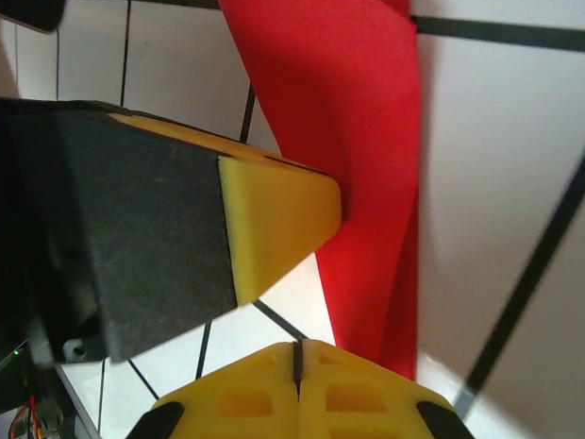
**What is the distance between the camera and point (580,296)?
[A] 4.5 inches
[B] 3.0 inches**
[B]

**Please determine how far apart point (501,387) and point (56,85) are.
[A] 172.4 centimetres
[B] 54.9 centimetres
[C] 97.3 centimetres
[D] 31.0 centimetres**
[D]

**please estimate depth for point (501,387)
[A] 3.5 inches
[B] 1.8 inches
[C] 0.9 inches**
[A]

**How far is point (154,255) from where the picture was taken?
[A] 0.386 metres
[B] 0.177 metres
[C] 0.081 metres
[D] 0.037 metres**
[C]

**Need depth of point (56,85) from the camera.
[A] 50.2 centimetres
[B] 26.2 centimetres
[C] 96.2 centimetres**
[B]

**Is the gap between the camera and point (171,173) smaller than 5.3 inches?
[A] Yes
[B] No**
[A]

